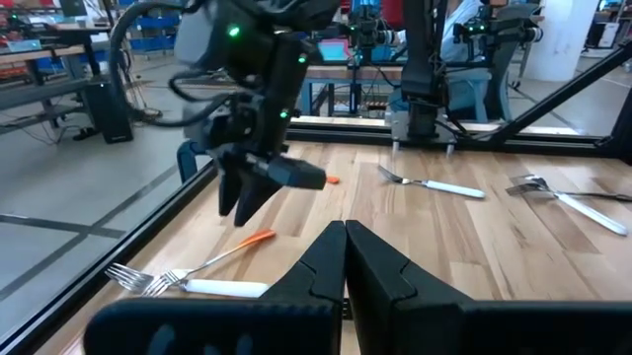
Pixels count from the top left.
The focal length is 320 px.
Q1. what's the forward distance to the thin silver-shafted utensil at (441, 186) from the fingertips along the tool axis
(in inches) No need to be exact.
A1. 15

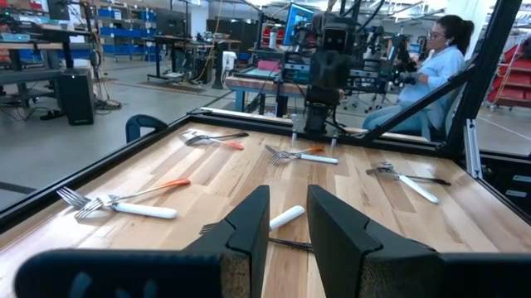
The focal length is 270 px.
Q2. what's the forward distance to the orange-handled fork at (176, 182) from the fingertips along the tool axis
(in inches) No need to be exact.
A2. 12

